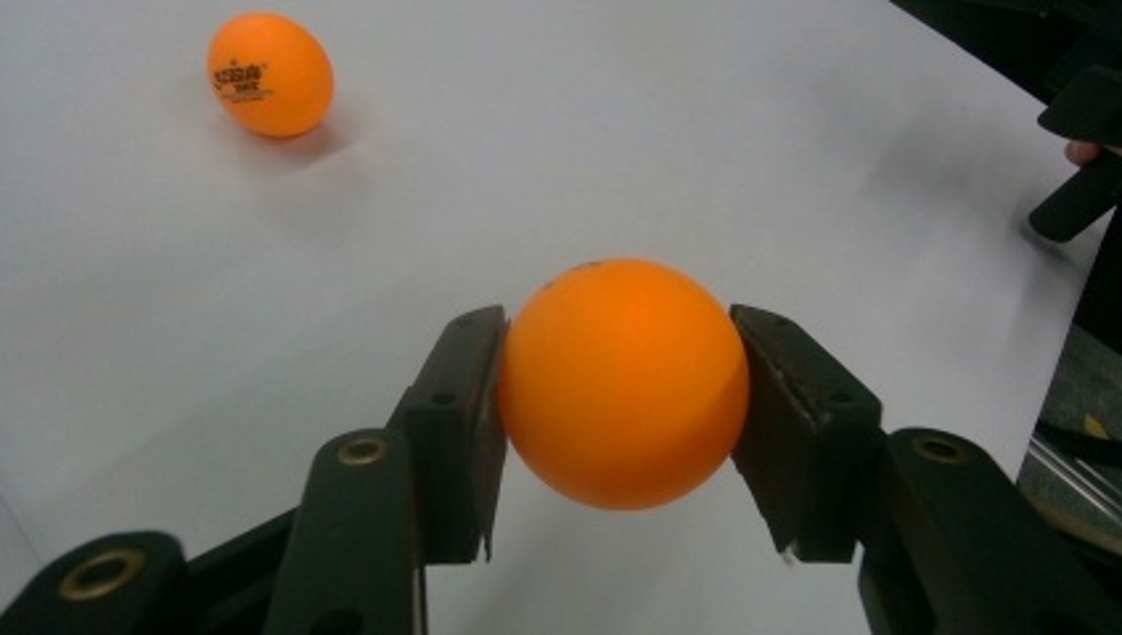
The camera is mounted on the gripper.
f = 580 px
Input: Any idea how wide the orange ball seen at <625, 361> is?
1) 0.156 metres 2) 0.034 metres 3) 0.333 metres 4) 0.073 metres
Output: 2
